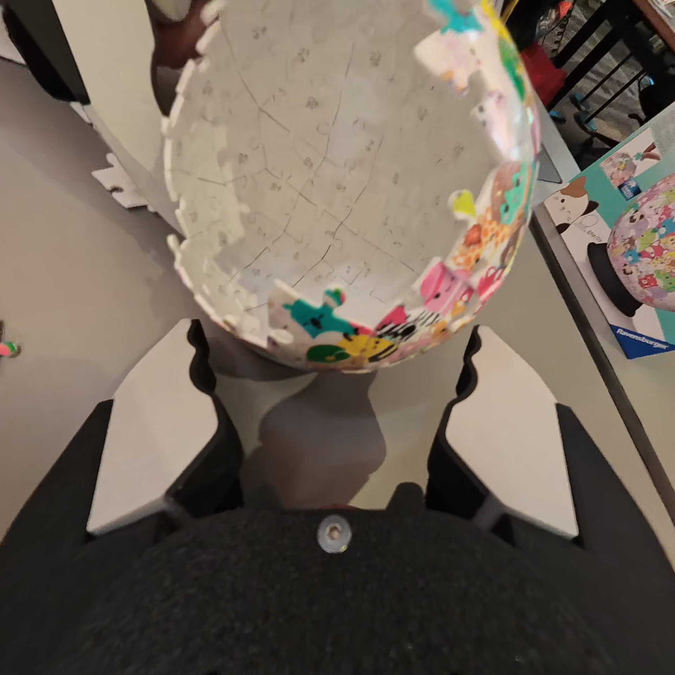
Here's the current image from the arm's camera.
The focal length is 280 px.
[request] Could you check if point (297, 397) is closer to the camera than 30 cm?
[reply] yes
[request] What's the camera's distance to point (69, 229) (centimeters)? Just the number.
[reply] 14.0
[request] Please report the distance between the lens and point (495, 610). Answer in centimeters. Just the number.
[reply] 4.1
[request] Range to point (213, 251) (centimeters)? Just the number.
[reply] 9.2
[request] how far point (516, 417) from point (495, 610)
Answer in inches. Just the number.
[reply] 1.8
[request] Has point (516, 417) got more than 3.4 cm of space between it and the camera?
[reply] yes
